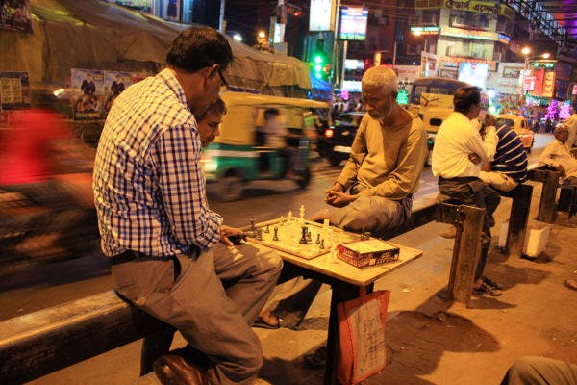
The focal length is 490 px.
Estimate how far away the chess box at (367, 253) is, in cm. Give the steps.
Opposite edges: (337, 258), (398, 247)
True size ≈ 35.3 cm
Apparent size = sqrt((398 - 337)^2 + (258 - 247)^2) = 62 px
Depth = focal length * true size / apparent size = 490 * 35.3 / 62 = 279.0 cm
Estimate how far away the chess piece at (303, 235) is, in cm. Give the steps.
Opposite edges: (303, 225), (303, 244)
True size ≈ 11.8 cm
Apparent size = 244 - 225 = 19 px
Depth = focal length * true size / apparent size = 490 * 11.8 / 19 = 304.3 cm
